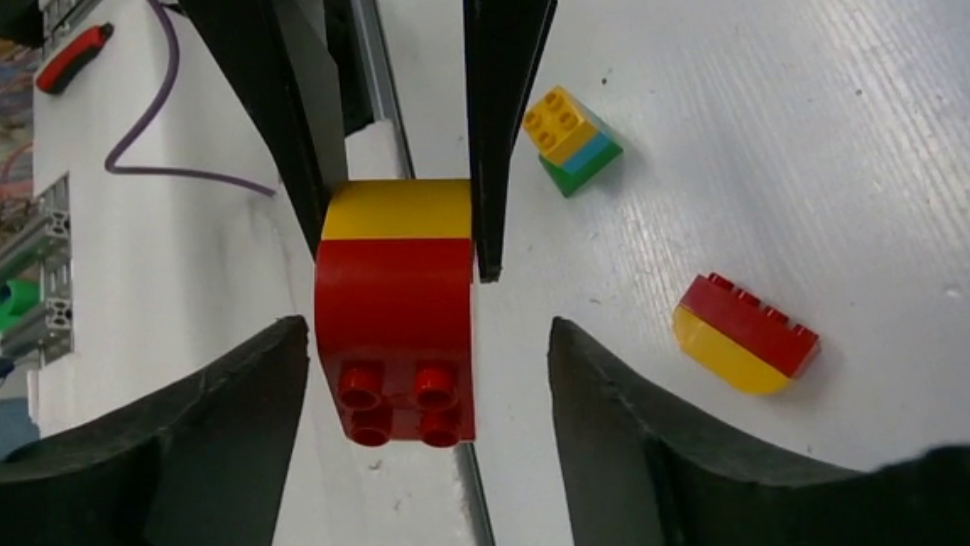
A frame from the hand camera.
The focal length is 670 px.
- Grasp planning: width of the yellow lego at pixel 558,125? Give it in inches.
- 1.3 in.
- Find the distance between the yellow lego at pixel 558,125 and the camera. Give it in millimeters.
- 377 mm.
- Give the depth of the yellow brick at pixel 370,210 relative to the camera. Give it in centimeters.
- 14.2 cm.
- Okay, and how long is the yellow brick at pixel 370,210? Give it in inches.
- 1.2 in.
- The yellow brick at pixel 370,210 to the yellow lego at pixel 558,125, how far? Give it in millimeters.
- 255 mm.
